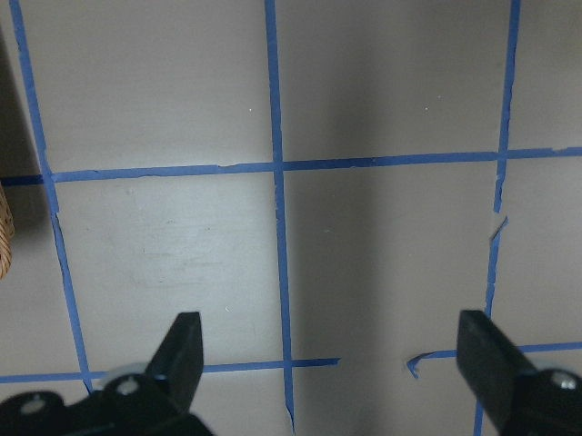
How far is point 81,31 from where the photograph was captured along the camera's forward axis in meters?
0.40

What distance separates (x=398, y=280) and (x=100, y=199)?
0.34m

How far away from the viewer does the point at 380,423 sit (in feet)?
1.76

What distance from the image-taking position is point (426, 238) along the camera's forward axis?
474 millimetres

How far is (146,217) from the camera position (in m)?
0.45

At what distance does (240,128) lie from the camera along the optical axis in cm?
43.3

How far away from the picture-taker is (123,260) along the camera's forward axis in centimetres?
46.5

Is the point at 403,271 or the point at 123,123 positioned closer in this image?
the point at 123,123

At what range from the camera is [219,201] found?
452 millimetres

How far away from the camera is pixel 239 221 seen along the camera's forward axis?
45.9 cm

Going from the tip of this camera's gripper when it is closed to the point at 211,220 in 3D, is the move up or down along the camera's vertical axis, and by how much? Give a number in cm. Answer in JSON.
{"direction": "up", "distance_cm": 3.4}

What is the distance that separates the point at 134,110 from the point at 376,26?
0.25 metres

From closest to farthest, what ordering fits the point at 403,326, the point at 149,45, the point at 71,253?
the point at 149,45 → the point at 71,253 → the point at 403,326

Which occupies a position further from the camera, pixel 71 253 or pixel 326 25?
pixel 71 253

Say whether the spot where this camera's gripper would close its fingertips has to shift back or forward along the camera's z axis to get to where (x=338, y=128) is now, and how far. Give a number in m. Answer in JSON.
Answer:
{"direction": "forward", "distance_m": 0.279}

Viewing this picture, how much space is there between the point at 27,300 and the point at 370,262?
0.39m

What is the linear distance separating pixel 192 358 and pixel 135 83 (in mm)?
359

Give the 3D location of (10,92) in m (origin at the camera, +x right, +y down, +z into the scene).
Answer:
(-0.282, -0.122, 0.414)

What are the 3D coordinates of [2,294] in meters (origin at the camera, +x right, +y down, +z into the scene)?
(-0.328, 0.087, 0.469)

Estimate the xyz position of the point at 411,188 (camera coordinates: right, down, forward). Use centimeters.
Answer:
(12.2, -3.0, 45.8)

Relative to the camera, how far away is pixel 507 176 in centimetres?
45.9

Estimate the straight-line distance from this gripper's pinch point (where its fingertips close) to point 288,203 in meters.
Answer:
0.30

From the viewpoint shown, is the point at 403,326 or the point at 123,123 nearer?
the point at 123,123

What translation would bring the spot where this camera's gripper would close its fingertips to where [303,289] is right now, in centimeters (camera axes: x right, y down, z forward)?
(-0.6, 4.4, 32.4)

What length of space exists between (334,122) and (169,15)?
0.615 feet

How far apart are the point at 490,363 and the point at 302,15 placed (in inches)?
14.81

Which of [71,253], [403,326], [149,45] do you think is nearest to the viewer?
[149,45]
